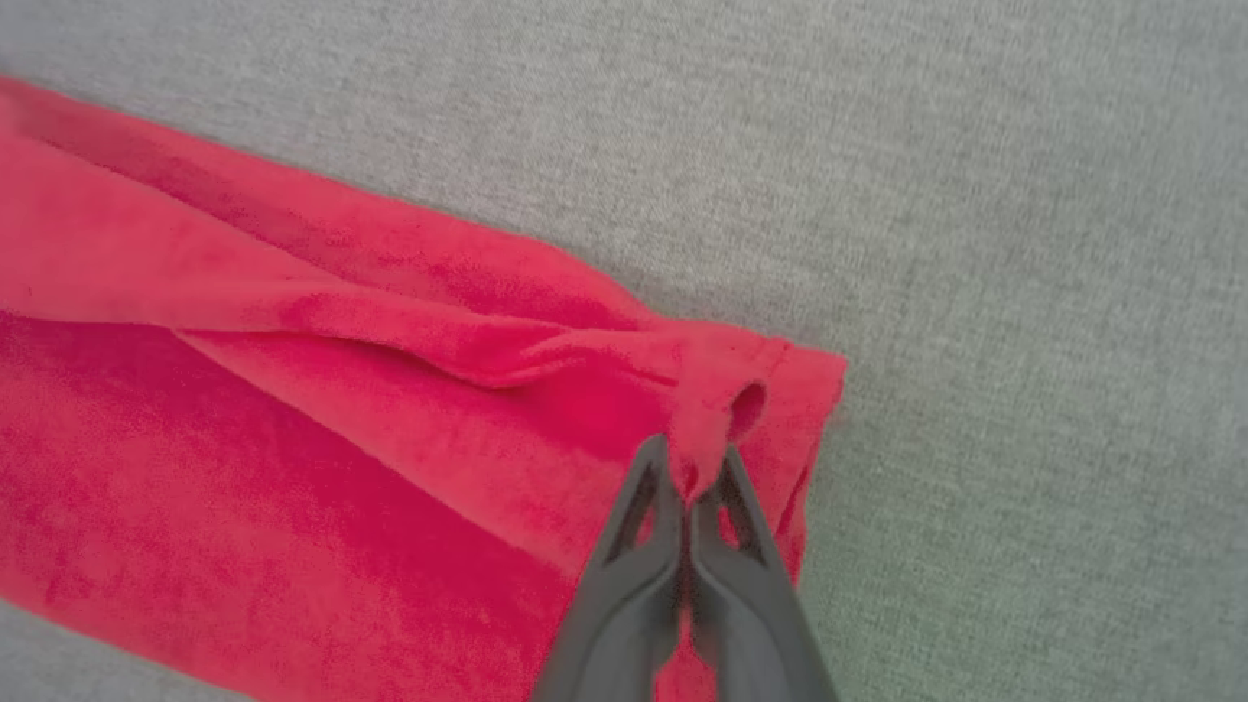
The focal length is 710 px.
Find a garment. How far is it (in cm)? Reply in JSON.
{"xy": [246, 406], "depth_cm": 16.4}
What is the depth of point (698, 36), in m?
0.18
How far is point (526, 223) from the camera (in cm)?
17.6
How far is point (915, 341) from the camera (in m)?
0.16
